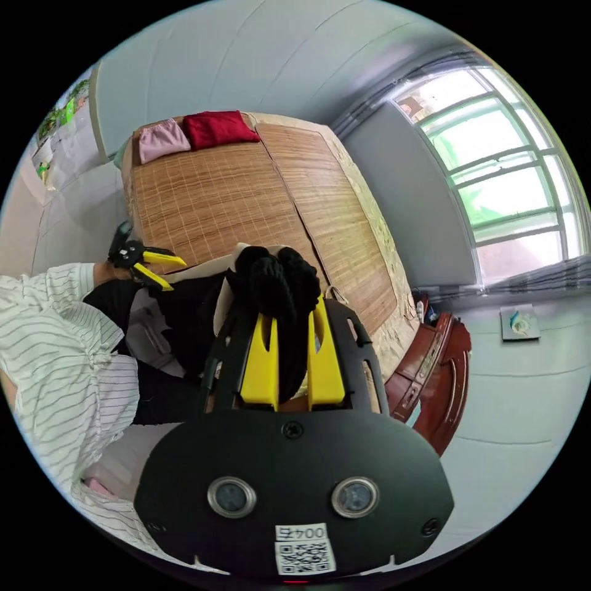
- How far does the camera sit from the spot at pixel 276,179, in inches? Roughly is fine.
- ~38 inches
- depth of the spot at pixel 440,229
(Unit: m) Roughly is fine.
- ~1.72 meters
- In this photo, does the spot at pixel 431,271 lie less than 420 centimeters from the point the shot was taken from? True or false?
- true
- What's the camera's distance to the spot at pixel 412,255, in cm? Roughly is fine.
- ~221 centimeters
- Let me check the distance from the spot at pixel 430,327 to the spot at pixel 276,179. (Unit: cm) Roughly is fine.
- ~219 centimeters
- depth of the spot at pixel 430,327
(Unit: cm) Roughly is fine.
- ~167 centimeters
